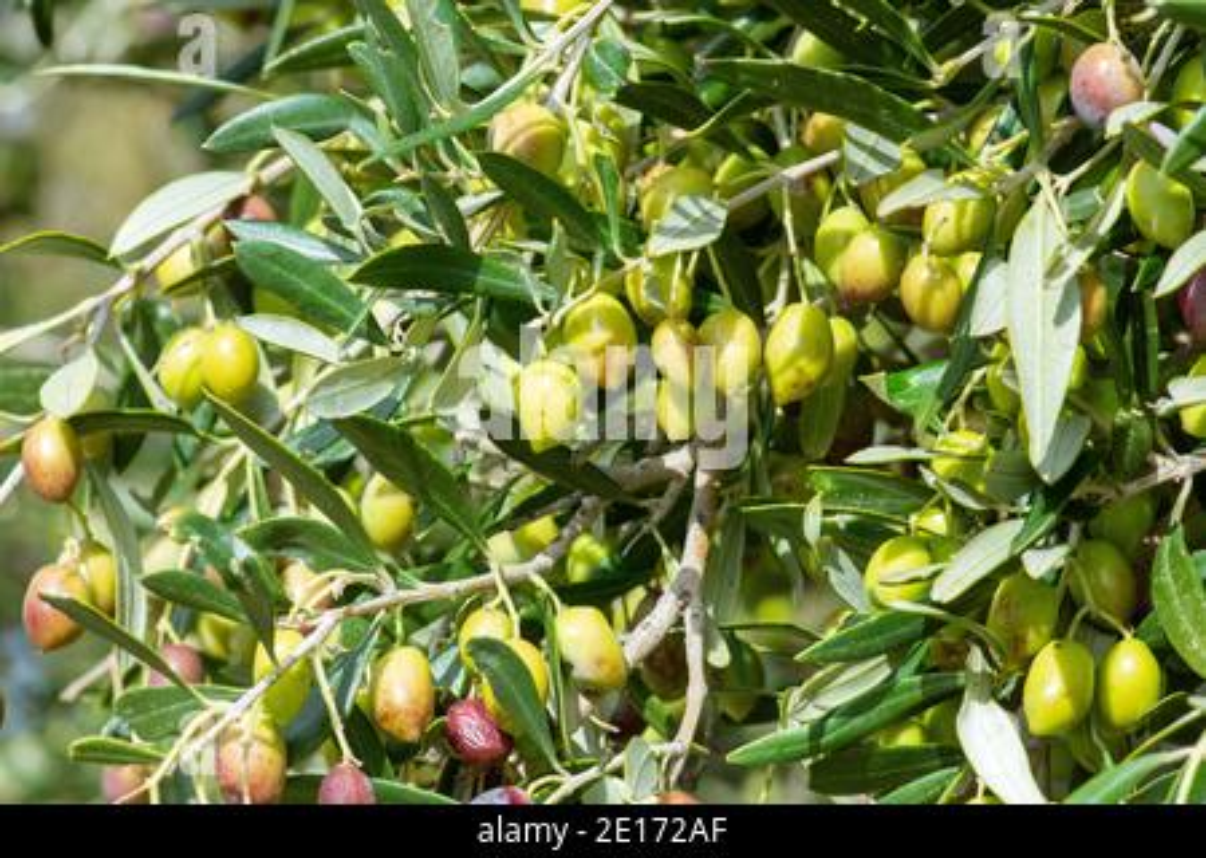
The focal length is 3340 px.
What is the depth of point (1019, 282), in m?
0.709
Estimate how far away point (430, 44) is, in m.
0.749
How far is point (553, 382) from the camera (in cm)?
73.7
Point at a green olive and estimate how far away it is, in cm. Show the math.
Pixel: (797, 352)
Edges: (786, 403), (808, 304)
Size in the image = √((808 − 786)² + (403 − 304)²) = 101 px
Physical size ≈ 2.3 cm
Depth = focal length × physical size ÷ size in the image = 3340 × 2.3 ÷ 101 = 76.1 cm
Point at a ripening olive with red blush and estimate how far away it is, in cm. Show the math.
Pixel: (1105, 84)
Edges: (1084, 121), (1124, 49)
Size in the image = √((1124 − 1084)² + (121 − 49)²) = 82 px
Physical size ≈ 1.8 cm
Depth = focal length × physical size ÷ size in the image = 3340 × 1.8 ÷ 82 = 73.3 cm
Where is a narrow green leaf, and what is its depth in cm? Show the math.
Pixel: (414, 470)
Edges: (344, 419), (483, 534)
Size in the image = √((483 − 344)² + (534 − 419)²) = 180 px
Physical size ≈ 4.2 cm
Depth = focal length × physical size ÷ size in the image = 3340 × 4.2 ÷ 180 = 77.9 cm
